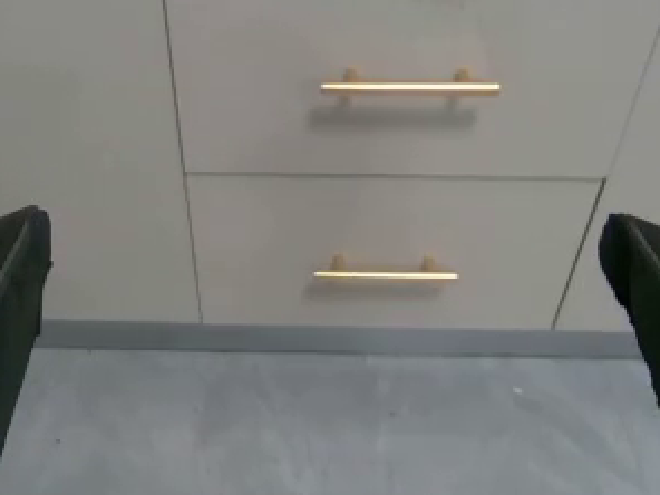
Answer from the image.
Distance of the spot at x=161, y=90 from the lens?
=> The depth is 25.5 inches.
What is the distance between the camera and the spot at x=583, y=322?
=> About 34.3 inches.
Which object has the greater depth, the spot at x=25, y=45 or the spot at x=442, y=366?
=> That's the spot at x=442, y=366.
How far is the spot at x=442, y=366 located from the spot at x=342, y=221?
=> ~11.0 inches
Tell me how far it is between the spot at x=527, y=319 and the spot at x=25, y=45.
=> Estimated: 23.9 inches.
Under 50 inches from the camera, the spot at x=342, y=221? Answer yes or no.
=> Yes
